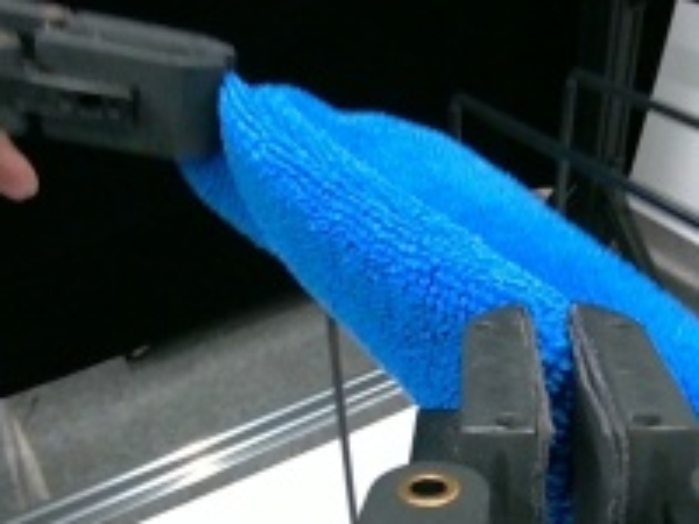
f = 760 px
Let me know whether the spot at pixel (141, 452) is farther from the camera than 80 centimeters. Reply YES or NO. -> YES
